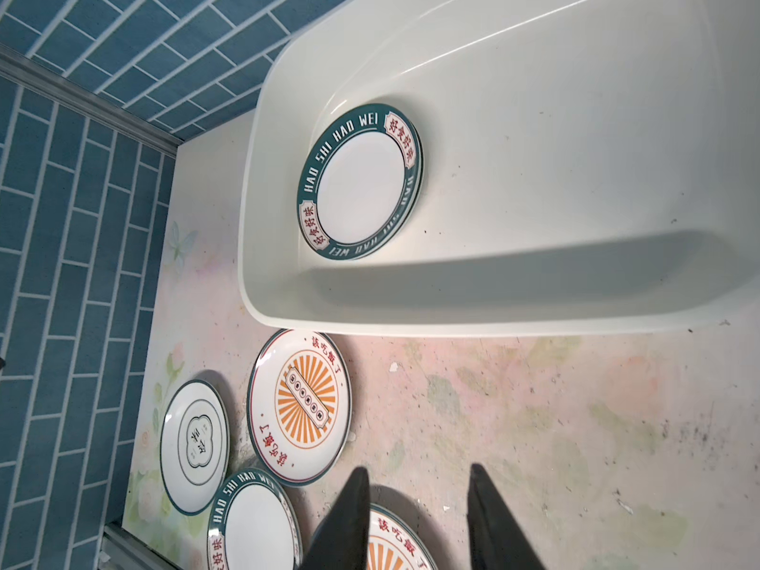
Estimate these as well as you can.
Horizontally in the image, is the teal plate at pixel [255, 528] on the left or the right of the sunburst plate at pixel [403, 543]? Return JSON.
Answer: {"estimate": "left"}
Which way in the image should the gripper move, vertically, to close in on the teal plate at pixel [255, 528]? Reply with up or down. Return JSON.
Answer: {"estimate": "down"}
